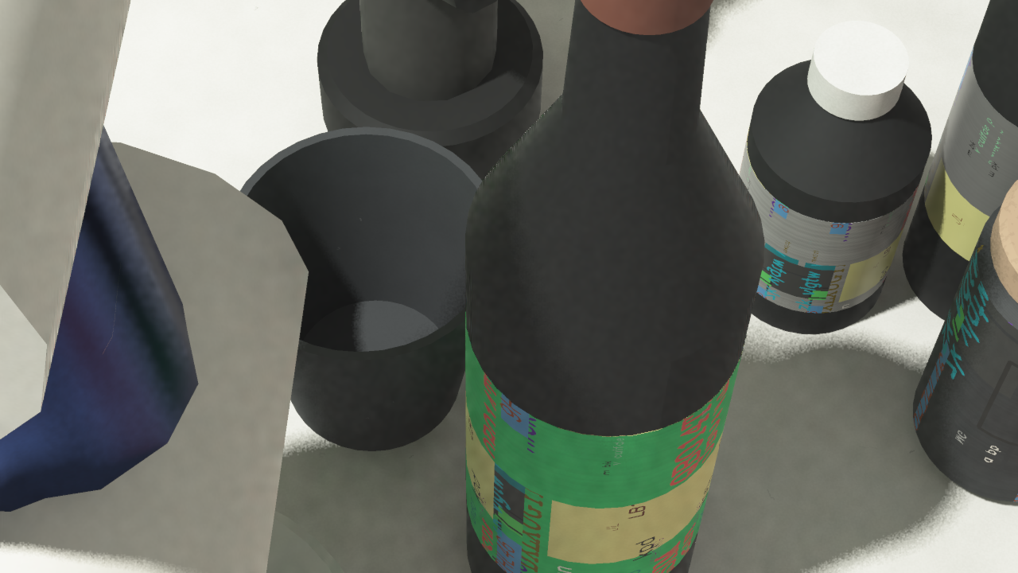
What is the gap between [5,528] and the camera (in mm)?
381

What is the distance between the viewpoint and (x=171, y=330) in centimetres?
39.5

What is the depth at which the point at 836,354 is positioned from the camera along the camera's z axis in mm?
678

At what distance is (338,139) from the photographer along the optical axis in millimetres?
619

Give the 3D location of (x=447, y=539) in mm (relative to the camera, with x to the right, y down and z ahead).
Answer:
(-21, 85, 637)

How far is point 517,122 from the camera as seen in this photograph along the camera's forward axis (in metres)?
0.70

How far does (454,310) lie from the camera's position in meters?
0.66

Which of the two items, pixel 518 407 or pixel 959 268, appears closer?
pixel 518 407

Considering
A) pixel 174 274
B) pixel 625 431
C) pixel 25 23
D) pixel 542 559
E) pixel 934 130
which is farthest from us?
pixel 934 130

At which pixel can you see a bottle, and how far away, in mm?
(833, 177), 608 mm

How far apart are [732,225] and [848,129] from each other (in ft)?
0.52

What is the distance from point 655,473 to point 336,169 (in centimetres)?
17.5

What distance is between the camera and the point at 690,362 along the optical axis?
0.47 meters

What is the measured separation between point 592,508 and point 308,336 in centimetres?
18.0

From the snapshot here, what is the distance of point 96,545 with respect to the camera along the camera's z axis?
0.39 meters

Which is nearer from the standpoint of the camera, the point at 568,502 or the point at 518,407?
the point at 518,407

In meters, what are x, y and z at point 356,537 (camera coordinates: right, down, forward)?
(-0.051, 0.085, 0.637)

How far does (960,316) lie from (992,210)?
0.162 ft
